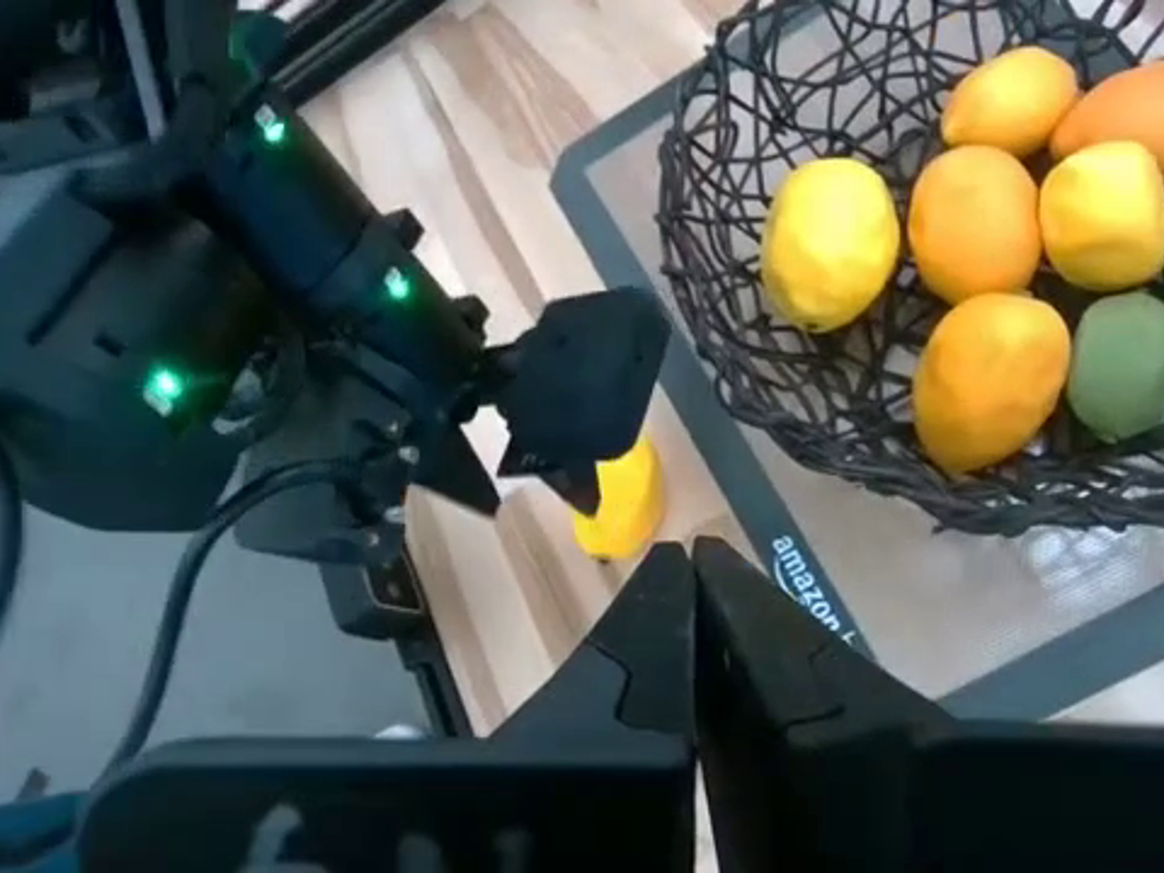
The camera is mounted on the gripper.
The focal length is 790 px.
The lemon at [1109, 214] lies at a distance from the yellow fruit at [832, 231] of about 11 centimeters.
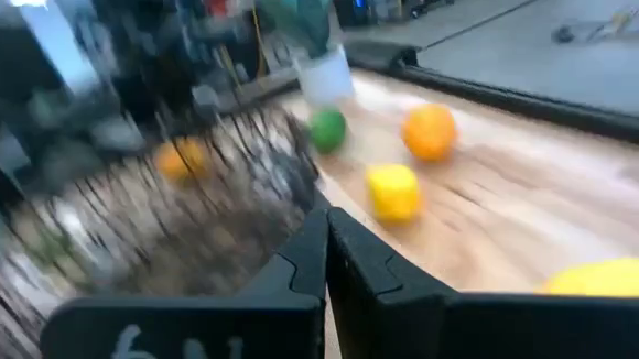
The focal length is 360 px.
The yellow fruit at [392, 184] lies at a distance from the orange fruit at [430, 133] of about 9 centimeters.
